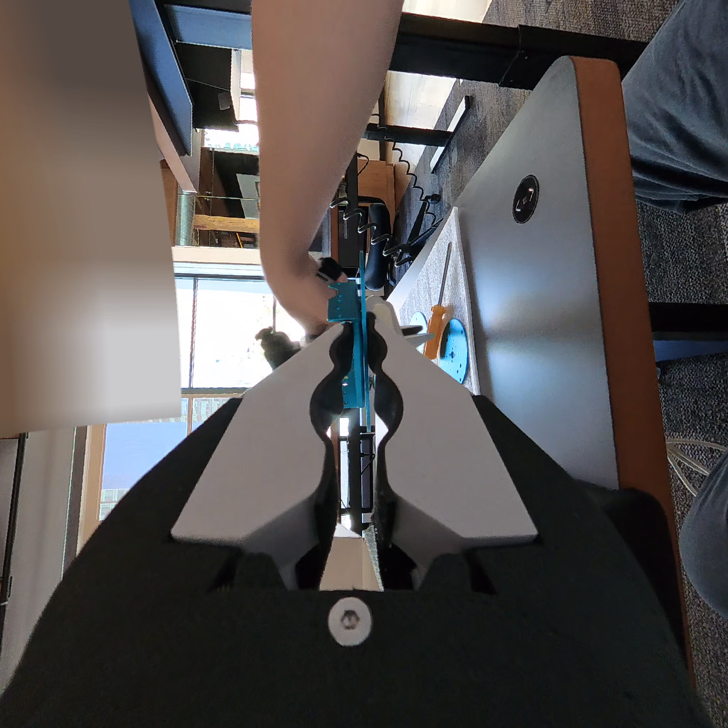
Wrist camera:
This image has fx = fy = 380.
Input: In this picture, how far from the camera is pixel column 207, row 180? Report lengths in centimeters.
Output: 436.7
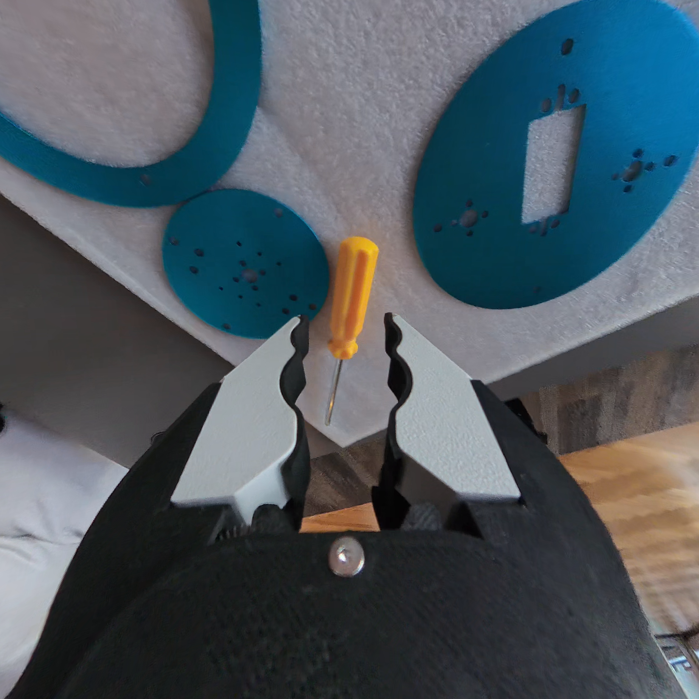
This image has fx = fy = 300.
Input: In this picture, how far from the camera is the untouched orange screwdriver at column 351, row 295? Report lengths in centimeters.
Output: 15.0
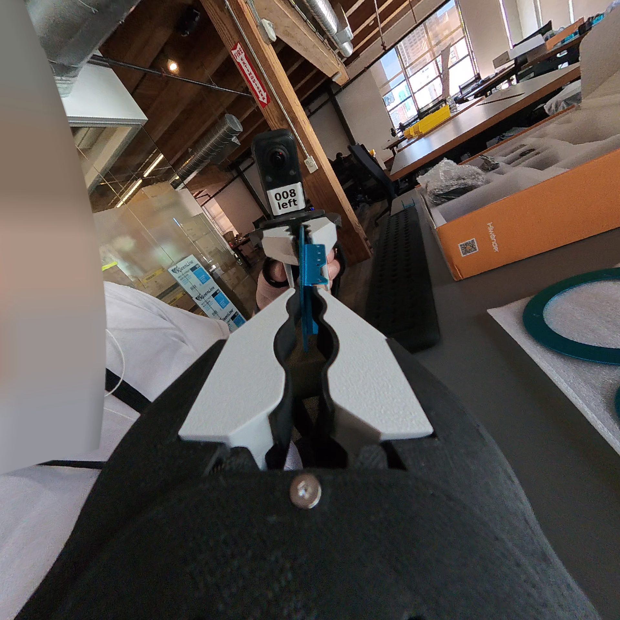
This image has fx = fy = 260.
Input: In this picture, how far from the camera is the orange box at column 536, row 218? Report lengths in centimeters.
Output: 30.2
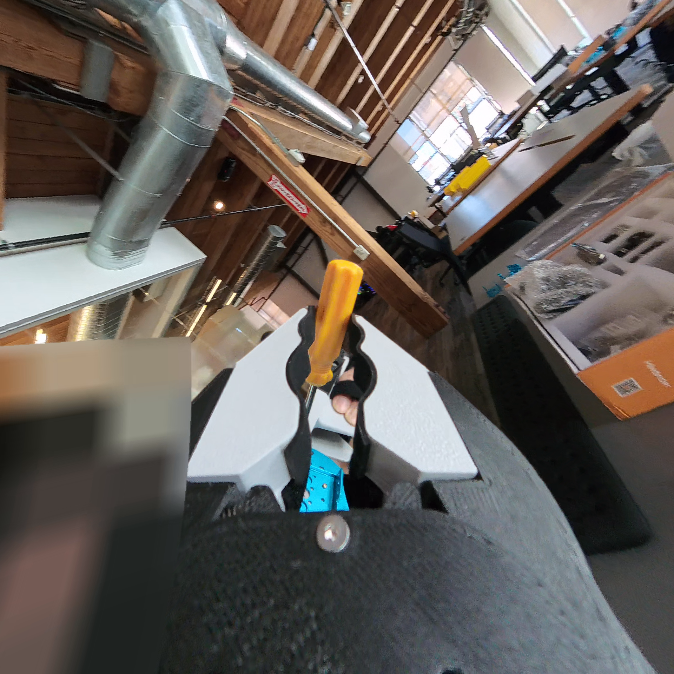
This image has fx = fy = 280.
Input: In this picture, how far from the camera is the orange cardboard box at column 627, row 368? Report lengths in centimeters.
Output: 30.2
